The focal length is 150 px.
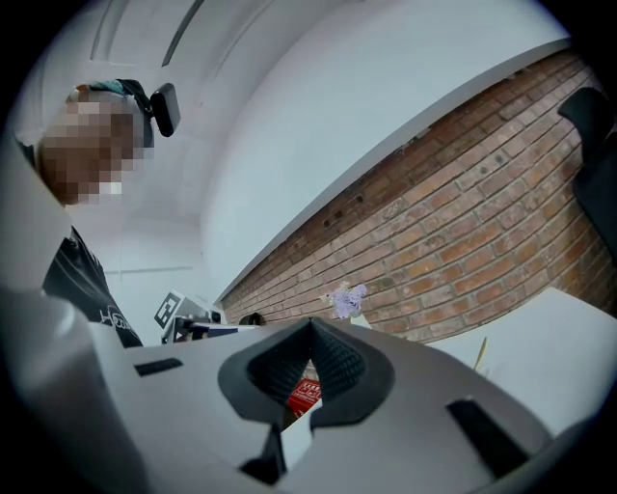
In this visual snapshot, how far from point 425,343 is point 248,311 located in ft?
4.901

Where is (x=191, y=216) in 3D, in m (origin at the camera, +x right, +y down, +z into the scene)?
(-2.375, -0.612, 2.400)

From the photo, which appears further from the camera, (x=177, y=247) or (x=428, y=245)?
(x=177, y=247)

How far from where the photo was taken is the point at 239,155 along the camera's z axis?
45.19 inches

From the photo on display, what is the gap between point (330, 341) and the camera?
0.082 meters

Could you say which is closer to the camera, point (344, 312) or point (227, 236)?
point (344, 312)

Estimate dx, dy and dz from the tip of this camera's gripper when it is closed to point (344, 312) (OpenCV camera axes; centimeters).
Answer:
(11.9, 15.9, 34.0)

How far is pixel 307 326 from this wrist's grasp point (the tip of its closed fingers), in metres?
0.010

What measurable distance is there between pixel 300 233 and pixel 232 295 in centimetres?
144.8

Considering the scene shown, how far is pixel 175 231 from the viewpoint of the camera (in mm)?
2224

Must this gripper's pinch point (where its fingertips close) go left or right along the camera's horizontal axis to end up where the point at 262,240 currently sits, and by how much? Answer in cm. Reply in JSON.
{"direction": "left", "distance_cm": 27.8}

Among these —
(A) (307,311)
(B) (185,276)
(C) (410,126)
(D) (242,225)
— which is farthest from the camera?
(B) (185,276)

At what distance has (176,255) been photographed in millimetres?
2099

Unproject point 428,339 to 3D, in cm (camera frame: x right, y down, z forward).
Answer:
(43.8, 34.1, 39.7)

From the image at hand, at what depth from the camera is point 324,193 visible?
0.559 meters

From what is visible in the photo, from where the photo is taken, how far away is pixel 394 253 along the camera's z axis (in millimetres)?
501

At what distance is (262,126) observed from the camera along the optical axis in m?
0.878

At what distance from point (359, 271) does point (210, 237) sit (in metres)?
2.036

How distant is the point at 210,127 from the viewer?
1240 millimetres

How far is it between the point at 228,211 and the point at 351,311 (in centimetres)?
137.4

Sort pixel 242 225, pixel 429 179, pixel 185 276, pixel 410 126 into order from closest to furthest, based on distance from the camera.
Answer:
1. pixel 410 126
2. pixel 429 179
3. pixel 242 225
4. pixel 185 276

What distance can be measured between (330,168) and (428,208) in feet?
1.268

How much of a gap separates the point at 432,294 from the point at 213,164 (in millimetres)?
2618

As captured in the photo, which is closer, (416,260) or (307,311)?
(416,260)

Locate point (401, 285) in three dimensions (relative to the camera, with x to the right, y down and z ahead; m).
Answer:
(0.340, 0.141, 0.482)

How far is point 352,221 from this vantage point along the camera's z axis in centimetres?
61.8

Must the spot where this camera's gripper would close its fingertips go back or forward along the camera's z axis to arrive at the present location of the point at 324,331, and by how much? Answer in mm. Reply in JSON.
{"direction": "back", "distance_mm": 18}
